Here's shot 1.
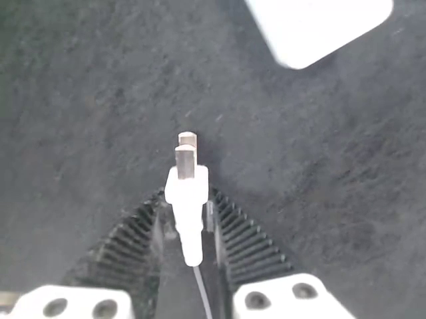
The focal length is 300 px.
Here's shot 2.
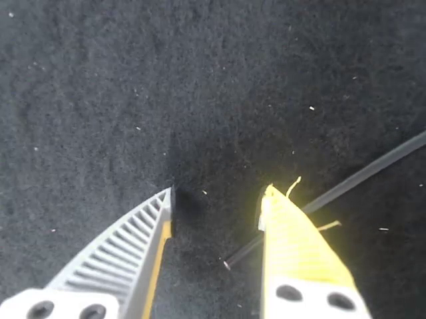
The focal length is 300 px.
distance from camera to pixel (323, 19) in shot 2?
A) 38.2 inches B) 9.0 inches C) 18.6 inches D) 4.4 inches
D

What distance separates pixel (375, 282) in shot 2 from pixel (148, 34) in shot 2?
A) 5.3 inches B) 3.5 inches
A

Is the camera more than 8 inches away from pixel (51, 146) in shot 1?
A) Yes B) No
B

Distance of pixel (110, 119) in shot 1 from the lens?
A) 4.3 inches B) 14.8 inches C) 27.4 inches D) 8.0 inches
A

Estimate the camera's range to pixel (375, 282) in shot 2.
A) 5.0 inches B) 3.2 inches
A

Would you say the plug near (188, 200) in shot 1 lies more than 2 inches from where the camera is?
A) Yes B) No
A

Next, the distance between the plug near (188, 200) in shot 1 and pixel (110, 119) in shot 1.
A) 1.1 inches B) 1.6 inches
B

